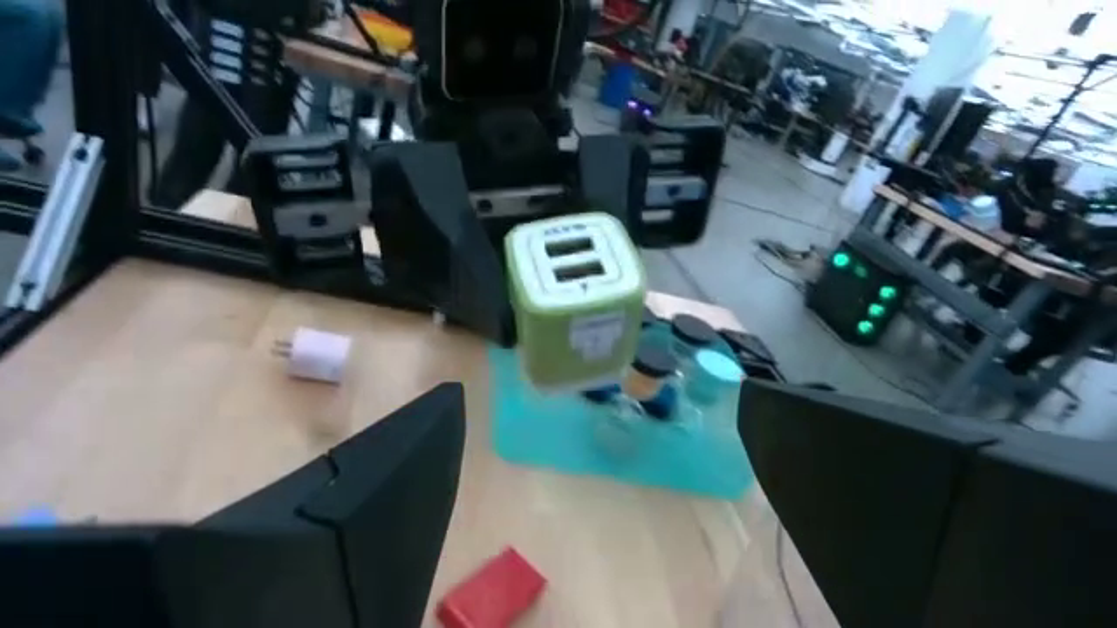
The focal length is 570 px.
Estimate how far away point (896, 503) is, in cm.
6.5
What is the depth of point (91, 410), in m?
0.38
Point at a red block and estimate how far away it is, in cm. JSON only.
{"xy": [491, 599], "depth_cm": 33.4}
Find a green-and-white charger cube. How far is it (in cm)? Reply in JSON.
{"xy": [576, 267], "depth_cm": 14.5}
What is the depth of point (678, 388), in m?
0.51
